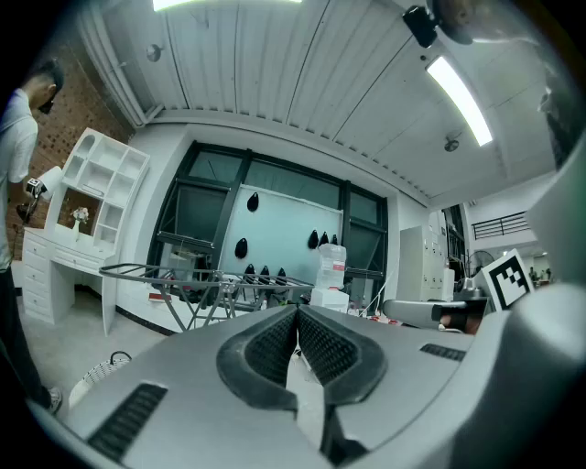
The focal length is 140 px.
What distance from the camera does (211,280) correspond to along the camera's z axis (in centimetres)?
143.3

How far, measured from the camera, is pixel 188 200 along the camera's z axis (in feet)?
5.450

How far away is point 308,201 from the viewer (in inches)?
79.24

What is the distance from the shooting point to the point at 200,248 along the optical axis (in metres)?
1.482

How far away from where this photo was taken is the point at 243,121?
1.527 m

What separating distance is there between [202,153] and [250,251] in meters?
1.811

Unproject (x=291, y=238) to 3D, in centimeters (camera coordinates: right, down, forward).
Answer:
(-5.9, 4.6, 187.9)

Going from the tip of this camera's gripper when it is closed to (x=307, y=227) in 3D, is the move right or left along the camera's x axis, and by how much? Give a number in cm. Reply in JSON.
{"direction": "right", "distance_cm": 15.2}

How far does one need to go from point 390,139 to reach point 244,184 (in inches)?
84.98

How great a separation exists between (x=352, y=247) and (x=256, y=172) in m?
1.931

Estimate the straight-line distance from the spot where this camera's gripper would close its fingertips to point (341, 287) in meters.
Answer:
1.393

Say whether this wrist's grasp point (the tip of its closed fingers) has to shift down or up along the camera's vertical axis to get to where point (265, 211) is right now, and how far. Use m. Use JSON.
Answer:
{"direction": "up", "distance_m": 0.382}

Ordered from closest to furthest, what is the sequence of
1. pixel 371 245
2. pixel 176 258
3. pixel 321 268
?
pixel 321 268, pixel 176 258, pixel 371 245

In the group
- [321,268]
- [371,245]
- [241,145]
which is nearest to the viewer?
[321,268]

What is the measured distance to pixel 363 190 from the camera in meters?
2.365

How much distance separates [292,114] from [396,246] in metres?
2.535

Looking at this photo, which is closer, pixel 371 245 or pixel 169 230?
pixel 169 230

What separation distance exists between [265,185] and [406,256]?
2424 millimetres

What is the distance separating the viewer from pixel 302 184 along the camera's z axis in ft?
7.069

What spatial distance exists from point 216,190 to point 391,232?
2.882 meters

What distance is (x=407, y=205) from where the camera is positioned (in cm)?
222.5

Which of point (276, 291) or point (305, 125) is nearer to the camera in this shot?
point (276, 291)

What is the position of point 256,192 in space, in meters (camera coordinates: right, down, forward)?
(-0.540, -0.587, 1.836)

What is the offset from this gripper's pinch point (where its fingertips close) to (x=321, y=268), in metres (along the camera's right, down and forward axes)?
(0.259, 0.294, 1.289)

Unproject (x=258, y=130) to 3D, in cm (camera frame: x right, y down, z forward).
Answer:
(-50.5, -142.2, 159.0)

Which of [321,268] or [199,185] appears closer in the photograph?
[321,268]

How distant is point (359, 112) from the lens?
126.2 cm
